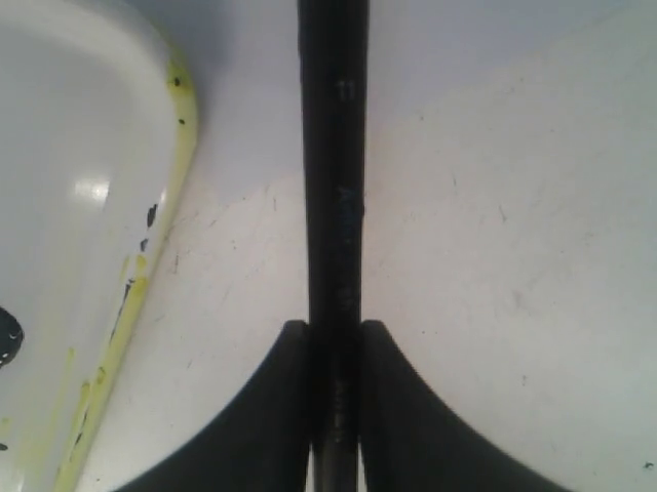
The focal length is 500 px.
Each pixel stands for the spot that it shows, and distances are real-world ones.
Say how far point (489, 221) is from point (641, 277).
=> 60 millimetres.
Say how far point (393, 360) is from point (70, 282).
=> 118 millimetres.
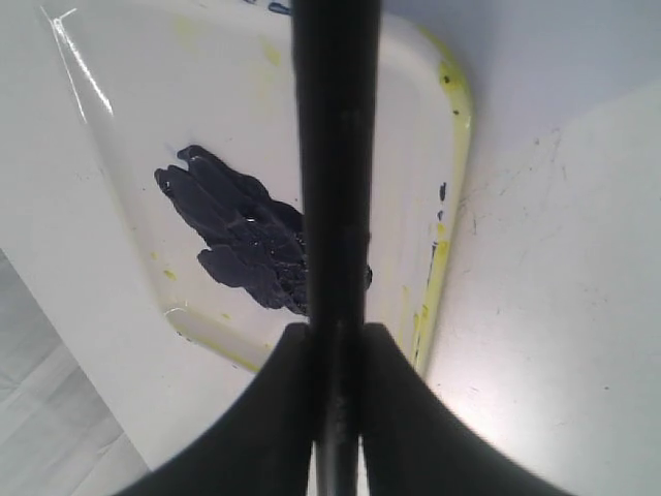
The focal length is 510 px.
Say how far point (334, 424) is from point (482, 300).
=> 116 millimetres.
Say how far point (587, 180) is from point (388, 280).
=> 97 millimetres.
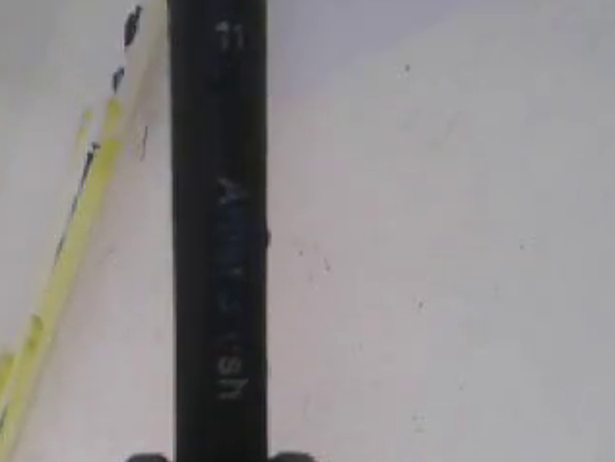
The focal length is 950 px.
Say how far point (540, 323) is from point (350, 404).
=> 48 millimetres.
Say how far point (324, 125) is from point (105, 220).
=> 52 millimetres.
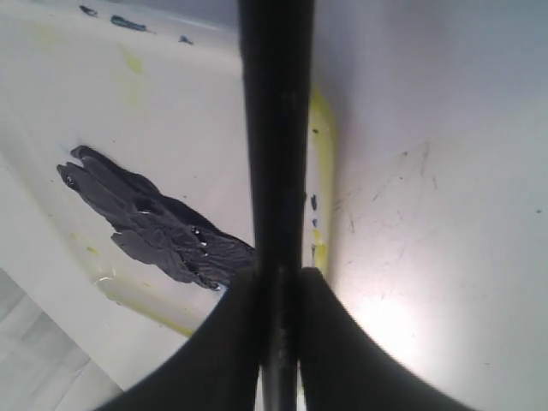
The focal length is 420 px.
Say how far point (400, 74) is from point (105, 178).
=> 162 millimetres.
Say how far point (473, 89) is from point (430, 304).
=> 95 millimetres.
